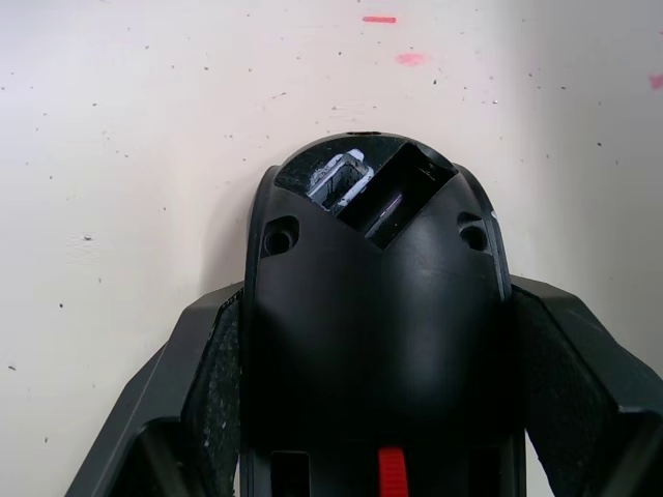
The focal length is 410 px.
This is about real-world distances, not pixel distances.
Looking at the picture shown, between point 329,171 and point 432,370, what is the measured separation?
49 mm

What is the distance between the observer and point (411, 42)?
13.5 cm

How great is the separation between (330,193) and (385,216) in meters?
0.014

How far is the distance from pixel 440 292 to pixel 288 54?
9.7 centimetres

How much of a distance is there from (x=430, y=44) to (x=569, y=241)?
3.09 inches

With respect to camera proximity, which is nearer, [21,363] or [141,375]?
[141,375]

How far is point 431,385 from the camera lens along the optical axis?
76 millimetres

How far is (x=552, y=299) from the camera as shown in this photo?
0.074 m

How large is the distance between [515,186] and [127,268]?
110mm

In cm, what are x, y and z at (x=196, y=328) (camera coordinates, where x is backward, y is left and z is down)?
(-7.0, 2.4, 1.3)

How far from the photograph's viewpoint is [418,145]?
0.322 ft

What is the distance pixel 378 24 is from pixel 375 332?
112mm

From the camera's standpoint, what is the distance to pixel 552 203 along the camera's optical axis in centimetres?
11.4

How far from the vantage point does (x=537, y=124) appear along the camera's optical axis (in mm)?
124

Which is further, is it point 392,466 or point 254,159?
point 254,159

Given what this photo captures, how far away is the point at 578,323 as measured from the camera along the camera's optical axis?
0.220 ft

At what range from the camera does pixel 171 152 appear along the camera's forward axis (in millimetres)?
119

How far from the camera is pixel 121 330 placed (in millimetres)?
101

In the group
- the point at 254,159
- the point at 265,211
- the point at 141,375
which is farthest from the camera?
the point at 254,159

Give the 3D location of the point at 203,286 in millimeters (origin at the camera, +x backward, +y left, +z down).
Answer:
(-105, 34, 8)

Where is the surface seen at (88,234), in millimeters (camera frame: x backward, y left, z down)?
(-110, 67, -5)

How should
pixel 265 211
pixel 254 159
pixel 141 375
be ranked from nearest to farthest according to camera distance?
pixel 141 375 → pixel 265 211 → pixel 254 159

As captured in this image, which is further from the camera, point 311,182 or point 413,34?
point 413,34
